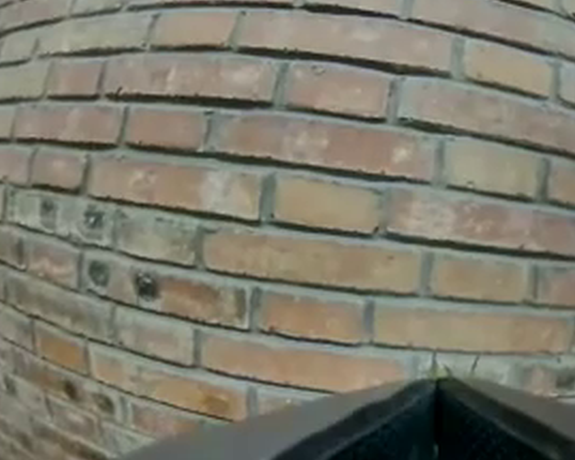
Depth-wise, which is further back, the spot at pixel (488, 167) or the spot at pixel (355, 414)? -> the spot at pixel (488, 167)
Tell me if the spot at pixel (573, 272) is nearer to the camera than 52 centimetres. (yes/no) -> yes
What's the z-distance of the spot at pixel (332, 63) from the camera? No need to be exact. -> 32 centimetres
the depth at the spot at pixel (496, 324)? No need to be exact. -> 28 centimetres
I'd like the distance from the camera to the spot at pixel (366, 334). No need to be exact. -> 32 centimetres
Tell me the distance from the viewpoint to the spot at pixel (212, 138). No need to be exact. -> 36 centimetres
